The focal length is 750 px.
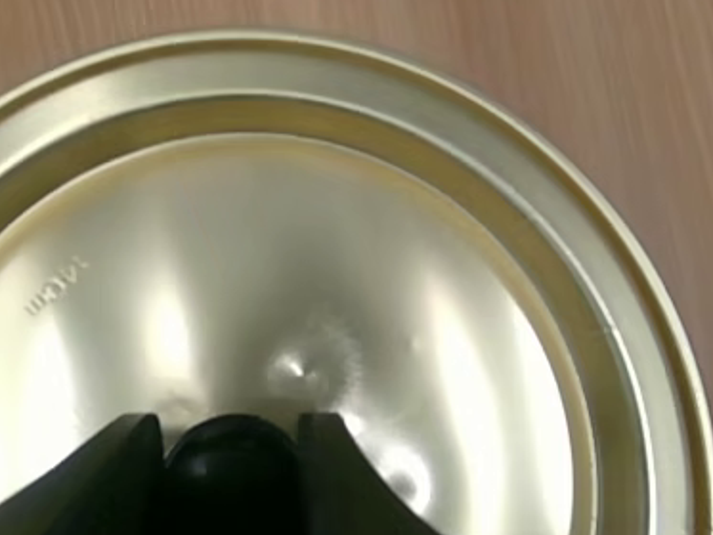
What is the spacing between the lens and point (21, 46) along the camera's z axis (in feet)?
0.915

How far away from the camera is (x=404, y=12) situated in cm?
32.1

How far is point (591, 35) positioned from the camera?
0.341m

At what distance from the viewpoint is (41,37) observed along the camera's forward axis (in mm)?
281

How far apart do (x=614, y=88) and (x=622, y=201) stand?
0.053 metres

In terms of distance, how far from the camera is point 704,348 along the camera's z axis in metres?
0.323

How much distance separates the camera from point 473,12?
0.329 m

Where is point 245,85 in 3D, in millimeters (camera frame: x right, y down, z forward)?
(-23, -38, 154)

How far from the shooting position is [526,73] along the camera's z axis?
0.329 metres

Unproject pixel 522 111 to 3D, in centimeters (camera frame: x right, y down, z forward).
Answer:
(7.1, -6.7, 32.4)

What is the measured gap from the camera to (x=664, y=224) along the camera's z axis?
33.0cm

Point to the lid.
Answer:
(239, 291)
